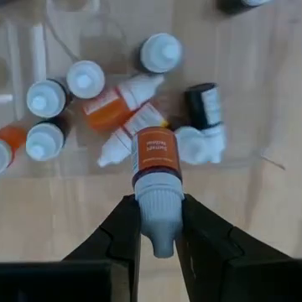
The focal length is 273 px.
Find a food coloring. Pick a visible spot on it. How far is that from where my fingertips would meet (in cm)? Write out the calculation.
Where the fingertips would meet: at (154, 201), depth ≈ 11.0 cm
Food coloring: at (65, 103), depth ≈ 16.3 cm
Forward = object depth - fingertip depth = 16.3 - 11.0 = 5.3 cm
Right of the fingertips ≈ -4.8 cm
Down from the fingertips ≈ -4.9 cm
Straight-line distance = √(forward² + right² + down²) = √(5.3² + (-4.8)² + (-4.9)²) = 8.7 cm
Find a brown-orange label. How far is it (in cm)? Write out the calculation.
Location: (157, 159)
Opposite edges: (134, 150), (177, 148)
Apparent span = √((177 - 134)² + (150 - 148)²) = 43 px
Physical span ≈ 1.7 cm
Distance from the camera = focal length · physical span / apparent span = 273 · 1.7 / 43 = 10.8 cm
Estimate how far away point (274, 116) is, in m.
0.182
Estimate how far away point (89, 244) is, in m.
0.066
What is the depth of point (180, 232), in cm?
8.7
